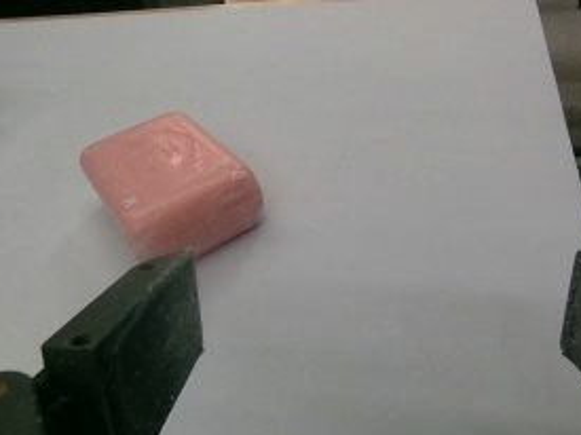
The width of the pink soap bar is 4.8 cm.
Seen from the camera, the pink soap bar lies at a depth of 16.7 cm.
